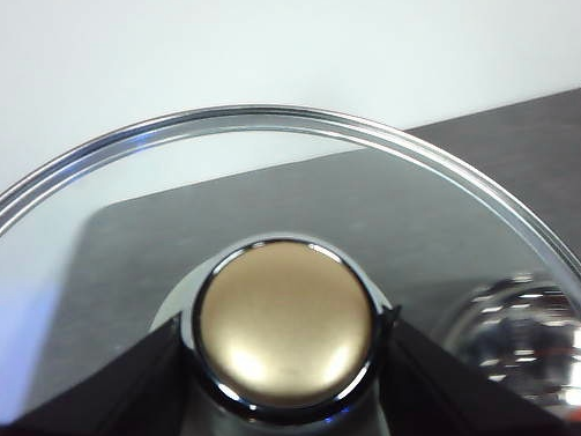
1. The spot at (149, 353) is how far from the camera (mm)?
103 millimeters or so.
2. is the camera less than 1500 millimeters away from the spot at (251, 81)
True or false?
True.
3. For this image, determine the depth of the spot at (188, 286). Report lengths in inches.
About 4.6 inches from the camera.
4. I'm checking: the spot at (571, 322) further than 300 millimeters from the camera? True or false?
True.
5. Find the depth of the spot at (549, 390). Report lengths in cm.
41.1 centimeters.
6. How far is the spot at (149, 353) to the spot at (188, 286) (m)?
Around 0.018 meters.
